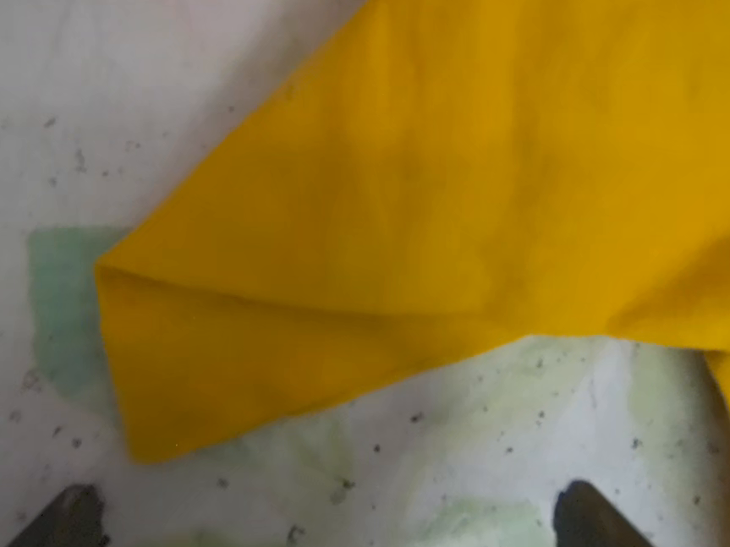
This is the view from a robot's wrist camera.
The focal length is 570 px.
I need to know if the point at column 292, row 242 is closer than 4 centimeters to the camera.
no
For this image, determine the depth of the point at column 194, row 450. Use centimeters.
10.4 centimeters from the camera.
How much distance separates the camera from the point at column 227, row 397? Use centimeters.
It's roughly 10.3 centimeters from the lens.
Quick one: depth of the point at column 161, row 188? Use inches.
Estimated at 3.8 inches.
